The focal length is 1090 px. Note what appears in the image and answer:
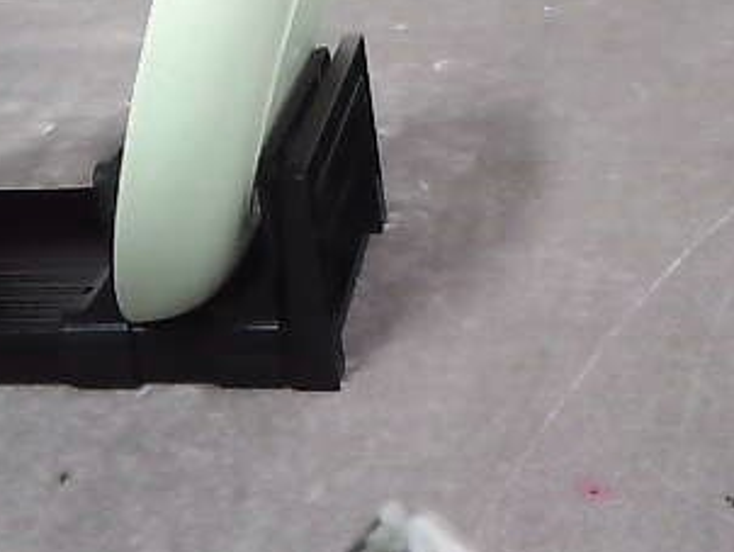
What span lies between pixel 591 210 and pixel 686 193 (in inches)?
1.54

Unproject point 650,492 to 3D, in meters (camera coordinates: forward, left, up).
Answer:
(0.300, -0.079, -0.060)

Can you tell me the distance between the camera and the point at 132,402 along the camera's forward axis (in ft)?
1.20

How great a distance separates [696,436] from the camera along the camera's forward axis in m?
0.32

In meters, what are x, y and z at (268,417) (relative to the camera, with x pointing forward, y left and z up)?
(0.350, 0.031, -0.045)

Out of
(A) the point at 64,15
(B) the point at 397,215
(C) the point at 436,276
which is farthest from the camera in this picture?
(A) the point at 64,15

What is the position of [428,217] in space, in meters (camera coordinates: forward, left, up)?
(0.451, -0.026, 0.024)

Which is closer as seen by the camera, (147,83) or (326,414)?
(147,83)

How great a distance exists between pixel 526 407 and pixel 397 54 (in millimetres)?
321

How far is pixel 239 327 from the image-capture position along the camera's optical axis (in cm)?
35.6

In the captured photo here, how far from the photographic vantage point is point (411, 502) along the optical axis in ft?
1.01

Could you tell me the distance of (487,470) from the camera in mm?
316

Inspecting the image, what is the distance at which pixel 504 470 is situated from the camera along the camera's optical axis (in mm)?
315

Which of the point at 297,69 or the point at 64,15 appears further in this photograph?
the point at 64,15

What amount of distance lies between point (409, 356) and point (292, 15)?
0.12 m

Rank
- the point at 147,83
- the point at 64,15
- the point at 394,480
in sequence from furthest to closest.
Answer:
the point at 64,15, the point at 394,480, the point at 147,83

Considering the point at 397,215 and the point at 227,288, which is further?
the point at 397,215

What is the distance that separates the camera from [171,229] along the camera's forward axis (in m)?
0.30

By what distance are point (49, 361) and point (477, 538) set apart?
0.17 meters

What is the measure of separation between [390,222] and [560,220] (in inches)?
2.73

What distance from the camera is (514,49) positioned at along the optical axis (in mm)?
601

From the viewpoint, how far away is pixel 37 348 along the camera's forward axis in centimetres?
37.3

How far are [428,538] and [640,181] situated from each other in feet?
1.19
